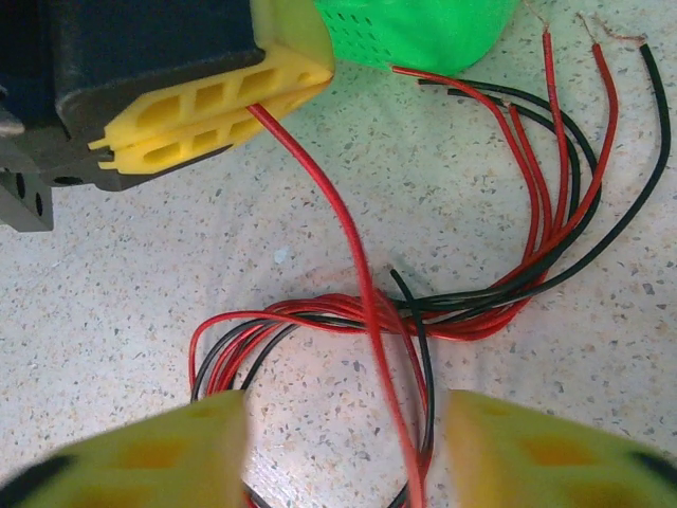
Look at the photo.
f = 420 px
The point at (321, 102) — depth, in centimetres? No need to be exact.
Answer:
24 centimetres.
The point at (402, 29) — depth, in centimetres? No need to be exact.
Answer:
17 centimetres.
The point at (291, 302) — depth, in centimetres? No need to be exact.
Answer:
21 centimetres.
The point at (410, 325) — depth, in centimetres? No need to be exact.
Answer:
18 centimetres.
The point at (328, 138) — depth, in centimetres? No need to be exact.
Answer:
24 centimetres.
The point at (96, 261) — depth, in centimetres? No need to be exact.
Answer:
27 centimetres.
